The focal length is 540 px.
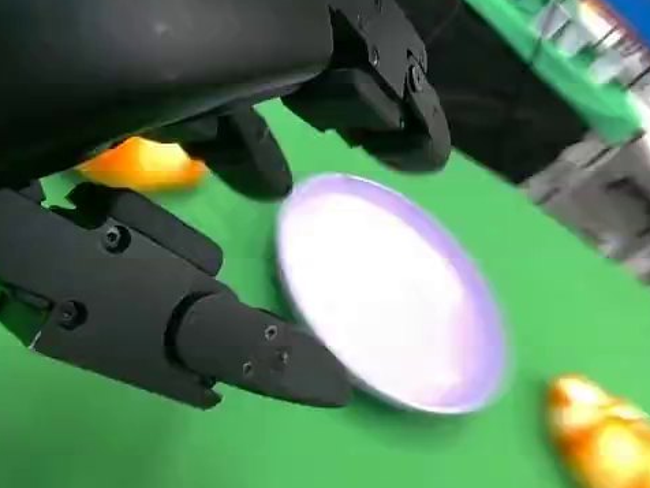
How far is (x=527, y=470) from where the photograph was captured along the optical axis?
0.381 meters

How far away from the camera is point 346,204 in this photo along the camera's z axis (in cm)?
43.5

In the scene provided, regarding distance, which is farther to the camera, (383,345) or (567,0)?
(567,0)

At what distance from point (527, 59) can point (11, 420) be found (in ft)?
3.048

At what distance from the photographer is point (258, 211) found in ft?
1.267

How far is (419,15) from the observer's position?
933 millimetres

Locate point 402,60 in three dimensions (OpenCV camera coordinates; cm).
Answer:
(2.1, -5.0, 14.5)

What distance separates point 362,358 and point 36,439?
189 millimetres

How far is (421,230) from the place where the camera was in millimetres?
465

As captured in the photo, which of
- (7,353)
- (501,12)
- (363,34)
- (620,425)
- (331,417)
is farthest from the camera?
(501,12)

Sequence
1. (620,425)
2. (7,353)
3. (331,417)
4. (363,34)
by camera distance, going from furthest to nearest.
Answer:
(620,425) → (331,417) → (7,353) → (363,34)

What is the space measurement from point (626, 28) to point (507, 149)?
1.019 ft

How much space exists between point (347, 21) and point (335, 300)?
0.872ft

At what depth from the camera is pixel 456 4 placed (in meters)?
0.894

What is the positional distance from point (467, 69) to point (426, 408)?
774mm

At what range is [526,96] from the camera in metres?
0.955

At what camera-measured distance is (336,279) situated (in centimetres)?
38.3

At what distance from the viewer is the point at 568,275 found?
60.7 centimetres

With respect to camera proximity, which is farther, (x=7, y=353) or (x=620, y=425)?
(x=620, y=425)

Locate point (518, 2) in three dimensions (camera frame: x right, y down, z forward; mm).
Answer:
(354, -445, 949)

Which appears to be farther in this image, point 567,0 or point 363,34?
point 567,0

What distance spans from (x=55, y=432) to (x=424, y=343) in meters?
0.244

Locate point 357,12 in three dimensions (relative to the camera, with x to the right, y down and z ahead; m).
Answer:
(0.008, -0.055, 0.124)
